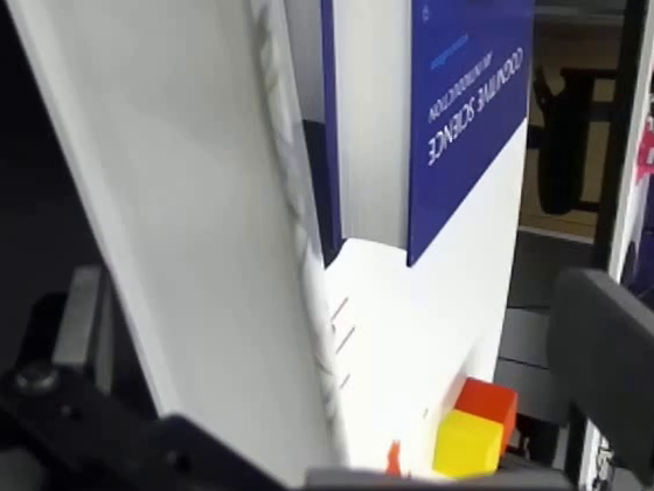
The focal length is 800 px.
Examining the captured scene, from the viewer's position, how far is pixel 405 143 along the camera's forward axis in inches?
12.02

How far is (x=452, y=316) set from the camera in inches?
30.97

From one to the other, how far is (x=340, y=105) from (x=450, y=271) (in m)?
0.456

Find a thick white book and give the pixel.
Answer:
(139, 103)

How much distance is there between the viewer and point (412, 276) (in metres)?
0.647

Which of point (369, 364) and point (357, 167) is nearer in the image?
point (357, 167)

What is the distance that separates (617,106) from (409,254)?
202.5cm

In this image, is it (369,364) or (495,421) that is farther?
(495,421)

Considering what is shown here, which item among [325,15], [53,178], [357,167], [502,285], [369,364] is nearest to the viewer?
[53,178]

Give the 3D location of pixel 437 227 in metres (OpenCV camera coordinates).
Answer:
(0.045, -0.008, 0.351)

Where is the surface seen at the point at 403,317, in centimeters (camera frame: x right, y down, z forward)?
(5.6, 5.5, 64.4)

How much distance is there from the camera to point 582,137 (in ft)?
9.703

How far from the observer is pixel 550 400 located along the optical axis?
109.71 inches

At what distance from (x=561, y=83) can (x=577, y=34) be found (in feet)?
2.709

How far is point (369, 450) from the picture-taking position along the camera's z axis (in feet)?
2.075

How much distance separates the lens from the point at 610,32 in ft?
12.224

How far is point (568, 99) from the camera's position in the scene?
296.5cm

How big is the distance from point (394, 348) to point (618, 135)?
174.9cm
